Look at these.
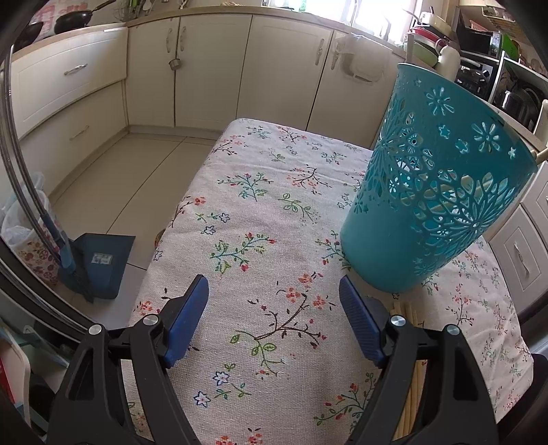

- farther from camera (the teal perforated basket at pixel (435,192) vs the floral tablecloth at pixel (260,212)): The floral tablecloth
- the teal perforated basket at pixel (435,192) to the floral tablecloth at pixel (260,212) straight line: 143 millimeters
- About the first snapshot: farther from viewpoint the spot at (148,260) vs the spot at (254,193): The spot at (148,260)
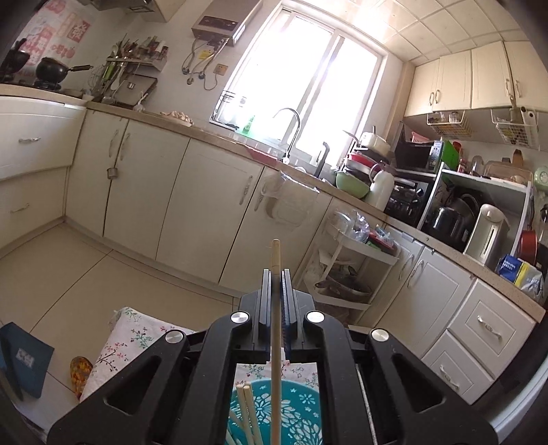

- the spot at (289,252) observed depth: 1066 millimeters
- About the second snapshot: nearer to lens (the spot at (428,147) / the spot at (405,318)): The spot at (405,318)
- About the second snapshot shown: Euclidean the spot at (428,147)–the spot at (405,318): 1146 millimeters
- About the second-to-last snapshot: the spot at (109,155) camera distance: 883 millimeters
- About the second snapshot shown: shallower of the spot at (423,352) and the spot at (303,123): The spot at (423,352)
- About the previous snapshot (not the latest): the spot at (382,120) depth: 886 millimeters
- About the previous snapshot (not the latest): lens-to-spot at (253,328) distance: 120 millimeters
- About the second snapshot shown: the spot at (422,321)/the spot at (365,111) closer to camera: The spot at (422,321)
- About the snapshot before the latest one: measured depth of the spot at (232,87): 873 millimeters
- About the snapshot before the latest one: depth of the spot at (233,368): 99 millimeters
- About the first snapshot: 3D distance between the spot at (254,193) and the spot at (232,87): 938 millimeters
